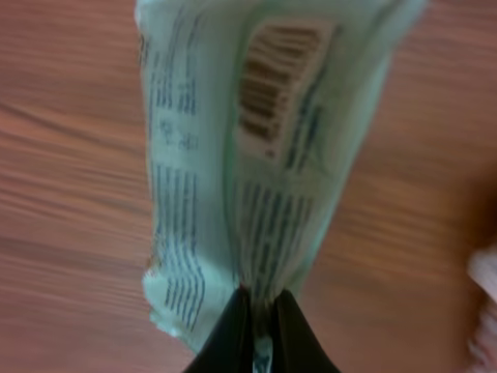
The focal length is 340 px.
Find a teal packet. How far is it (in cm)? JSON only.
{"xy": [263, 70], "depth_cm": 14.3}
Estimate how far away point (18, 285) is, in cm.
18.7
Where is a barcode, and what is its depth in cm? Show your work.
Location: (287, 50)
Edges: (242, 69), (303, 92)
Size in the image = √((303 − 242)² + (92 − 69)²) = 65 px
Real size ≈ 2.8 cm
Depth = focal length × real size / size in the image = 340 × 2.8 / 65 = 14.6 cm
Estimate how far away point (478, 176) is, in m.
0.156
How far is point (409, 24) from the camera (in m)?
0.136
